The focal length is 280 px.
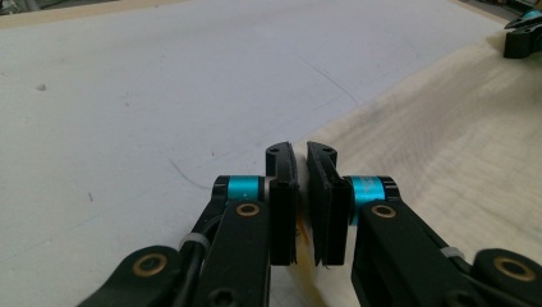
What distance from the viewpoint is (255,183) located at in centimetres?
8.2

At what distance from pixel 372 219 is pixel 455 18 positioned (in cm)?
43.6

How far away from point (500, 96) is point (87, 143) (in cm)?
30.6

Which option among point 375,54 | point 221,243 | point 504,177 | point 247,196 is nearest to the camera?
point 221,243

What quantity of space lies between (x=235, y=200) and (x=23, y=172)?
13.3 cm

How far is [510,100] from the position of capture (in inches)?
9.01

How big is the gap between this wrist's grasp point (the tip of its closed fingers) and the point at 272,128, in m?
0.079

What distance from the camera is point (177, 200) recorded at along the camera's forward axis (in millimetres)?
144

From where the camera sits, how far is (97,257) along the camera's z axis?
12.0cm

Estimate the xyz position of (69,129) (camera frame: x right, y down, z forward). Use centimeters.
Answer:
(-12.1, -1.4, 16.5)

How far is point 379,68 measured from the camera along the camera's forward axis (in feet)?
0.856

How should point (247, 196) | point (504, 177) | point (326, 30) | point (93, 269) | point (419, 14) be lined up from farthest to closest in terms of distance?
1. point (419, 14)
2. point (326, 30)
3. point (504, 177)
4. point (93, 269)
5. point (247, 196)

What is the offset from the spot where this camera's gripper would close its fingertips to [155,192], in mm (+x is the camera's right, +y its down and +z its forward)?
(-70, 13, 31)

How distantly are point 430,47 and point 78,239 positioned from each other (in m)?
0.357

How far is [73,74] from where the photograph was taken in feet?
0.649

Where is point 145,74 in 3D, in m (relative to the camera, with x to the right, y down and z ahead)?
(-0.095, -0.059, 0.209)

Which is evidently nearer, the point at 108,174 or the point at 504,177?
the point at 108,174

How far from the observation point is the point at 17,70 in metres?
0.193

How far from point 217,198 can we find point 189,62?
0.586ft

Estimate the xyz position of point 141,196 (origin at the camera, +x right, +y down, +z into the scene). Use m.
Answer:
(-0.067, 0.022, 0.142)

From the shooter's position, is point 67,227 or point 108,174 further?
point 108,174

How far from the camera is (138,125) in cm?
17.4

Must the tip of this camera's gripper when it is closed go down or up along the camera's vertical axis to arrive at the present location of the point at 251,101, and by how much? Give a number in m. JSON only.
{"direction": "up", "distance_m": 0.045}

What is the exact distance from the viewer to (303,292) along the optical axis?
10.1 centimetres

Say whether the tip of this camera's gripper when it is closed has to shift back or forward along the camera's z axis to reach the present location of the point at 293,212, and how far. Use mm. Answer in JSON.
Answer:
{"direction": "back", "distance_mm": 35}

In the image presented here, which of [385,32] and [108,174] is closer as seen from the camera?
[108,174]
